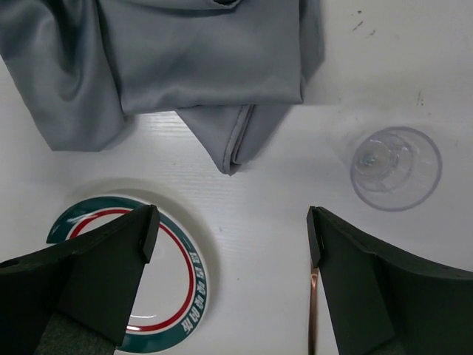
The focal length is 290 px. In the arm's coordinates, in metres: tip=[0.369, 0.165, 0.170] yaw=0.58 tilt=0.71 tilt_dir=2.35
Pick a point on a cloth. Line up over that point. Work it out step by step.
Cloth: pixel (185, 66)
Where the gripper would land: (263, 167)
Error right in the image ≈ -0.067 m
Error up in the image ≈ 0.094 m
Image right, in the arm's axes = (cos(yaw), sin(yaw)) = (cos(0.58), sin(0.58)) = (0.836, 0.548)
Image up, in the arm's axes = (-sin(yaw), cos(yaw)) = (-0.548, 0.836)
Move = error right × image right + error up × image up = -0.067 × (0.836, 0.548) + 0.094 × (-0.548, 0.836) = (-0.108, 0.042) m
Target = tip + move = (0.369, 0.165) + (-0.108, 0.042) = (0.261, 0.207) m
Length of the move = √((-0.108)² + 0.042²) = 0.116 m
Lined up before the move (within 0.02 m)? 0.116 ≥ 0.02, so no
